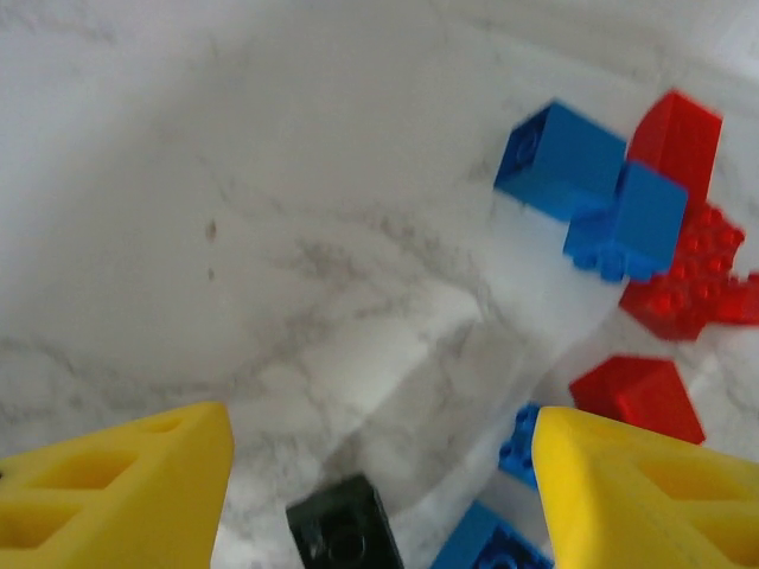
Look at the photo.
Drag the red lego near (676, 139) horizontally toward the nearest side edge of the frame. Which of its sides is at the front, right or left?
right
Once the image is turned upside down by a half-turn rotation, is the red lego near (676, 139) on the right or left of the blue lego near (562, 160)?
left
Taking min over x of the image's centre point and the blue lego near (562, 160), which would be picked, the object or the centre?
the centre
